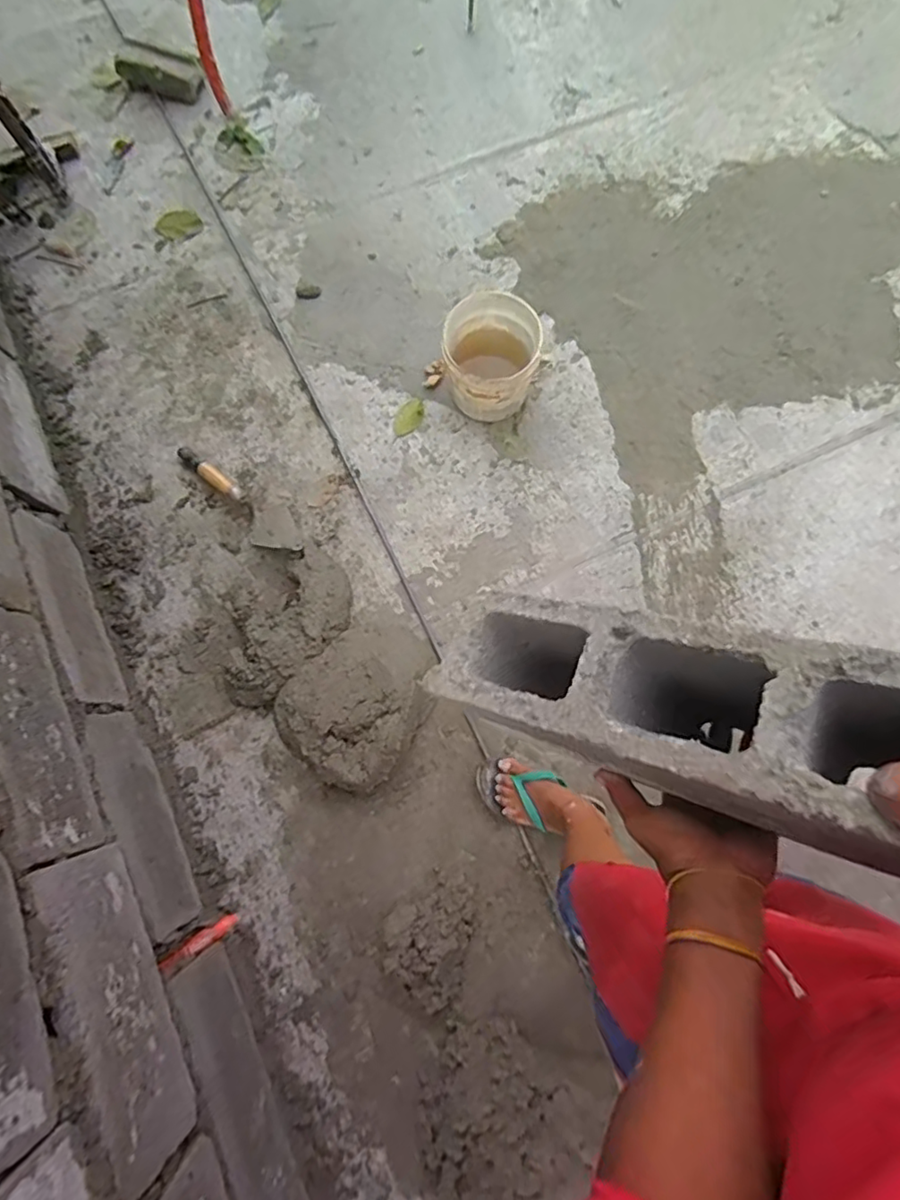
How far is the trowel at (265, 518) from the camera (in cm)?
127.4
